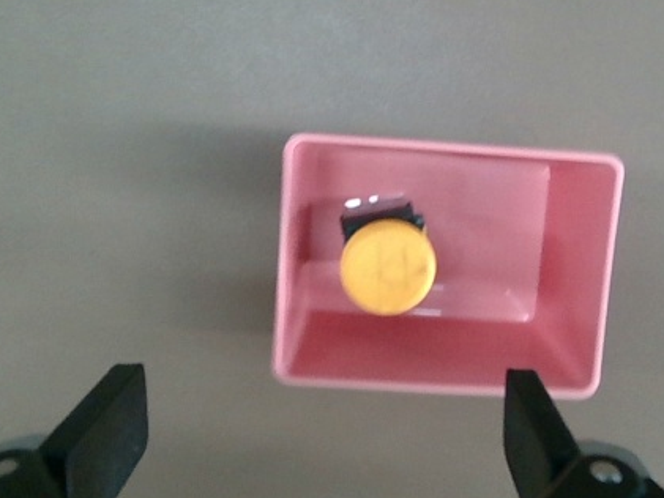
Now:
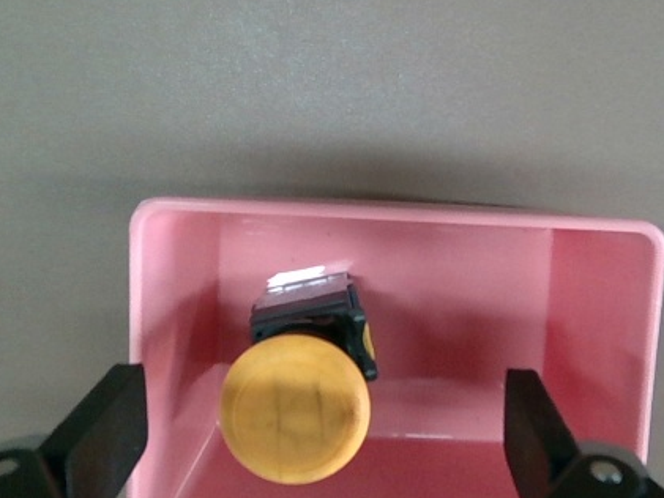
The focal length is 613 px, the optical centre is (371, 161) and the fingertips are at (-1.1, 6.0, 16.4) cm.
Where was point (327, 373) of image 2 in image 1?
[410, 243]
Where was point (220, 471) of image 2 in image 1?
[320, 323]
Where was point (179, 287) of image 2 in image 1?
[300, 197]
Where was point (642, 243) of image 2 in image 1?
[608, 171]
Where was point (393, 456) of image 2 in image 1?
[434, 323]
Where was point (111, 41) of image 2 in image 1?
[236, 28]
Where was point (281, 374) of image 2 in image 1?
[382, 243]
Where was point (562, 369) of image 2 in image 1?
[552, 268]
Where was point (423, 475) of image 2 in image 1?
[455, 334]
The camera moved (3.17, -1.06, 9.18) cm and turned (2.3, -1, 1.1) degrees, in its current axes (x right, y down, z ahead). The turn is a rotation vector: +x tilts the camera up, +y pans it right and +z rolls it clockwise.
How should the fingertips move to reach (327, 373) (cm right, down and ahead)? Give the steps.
Same point in image 1: (410, 243)
Lens distortion: small
Without the rotation = (410, 243) rotated by (-2.3, 1, -1.1) degrees = (423, 267)
Disparity in y = 267 - 373 = -106 px
Pixels from centre = 267 - 161 = 106 px
Depth = (focal length · move down - pixels from centre · move ahead) / disparity = (613 · (-1.06) - 106 · 9.18) / (-106) = (-649.78 - 973.08) / (-106) = -1622.86 / (-106) = 15.3 cm
Right of the camera = (x - centre x) · depth / focal length = (327 - 371) · 15.3 / 613 = -1.1 cm
Down from the camera = (y - centre y) · depth / focal length = (373 - 161) · 15.3 / 613 = 5.3 cm
From the fingertips = (right, down, depth) - fingertips = (-1.1, 5.3, 15.3) - (-1.1, 6.0, 16.4) = (0.0, -0.7, -1.1) cm
Would the fingertips close on that exact spot? yes
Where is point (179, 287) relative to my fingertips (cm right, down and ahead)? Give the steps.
Same point in image 1: (300, 197)
Lens distortion: small
Without the rotation = (300, 197) rotated by (-2.3, 1, -1.1) degrees = (312, 223)
Disparity in x = 312 - 179 = 133 px
Pixels from centre = 312 - 371 = -59 px
Depth = (focal length · move right - pixels from centre · move ahead) / disparity = (613 · 3.17 - (-59) · 9.18) / 133 = (1943.21 - (-541.62)) / 133 = 2484.83 / 133 = 18.7 cm
Right of the camera = (x - centre x) · depth / focal length = (179 - 371) · 18.7 / 613 = -5.9 cm
Down from the camera = (y - centre y) · depth / focal length = (287 - 161) · 18.7 / 613 = 3.8 cm
From the fingertips = (right, down, depth) - fingertips = (-5.9, 3.8, 18.7) - (-1.1, 6.0, 16.4) = (-4.8, -2.2, 2.3) cm
Would the fingertips close on that exact spot? no
